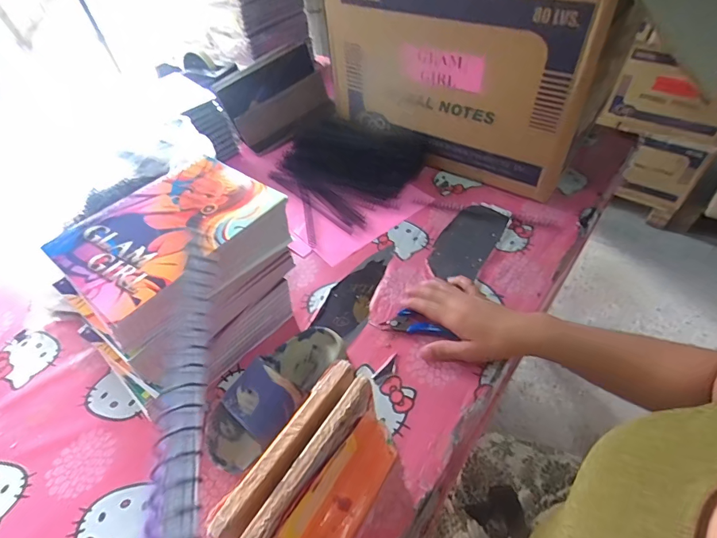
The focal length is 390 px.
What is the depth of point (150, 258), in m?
0.38
